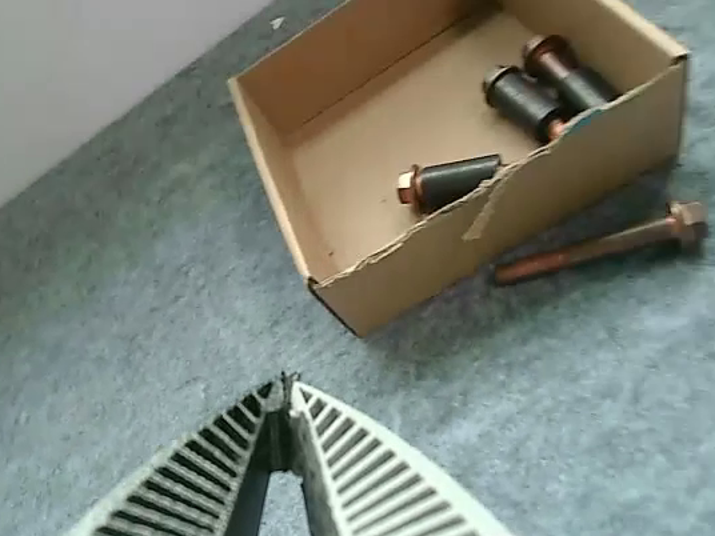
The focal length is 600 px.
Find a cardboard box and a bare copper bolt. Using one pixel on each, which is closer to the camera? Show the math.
Cardboard box: at (372, 95), depth ≈ 33.4 cm
Bare copper bolt: at (684, 226), depth ≈ 20.7 cm
Comparison: 20.7 < 33.4
Closer to the camera: bare copper bolt
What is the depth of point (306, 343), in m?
0.28
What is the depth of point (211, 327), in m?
0.31
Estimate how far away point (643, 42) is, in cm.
21.4
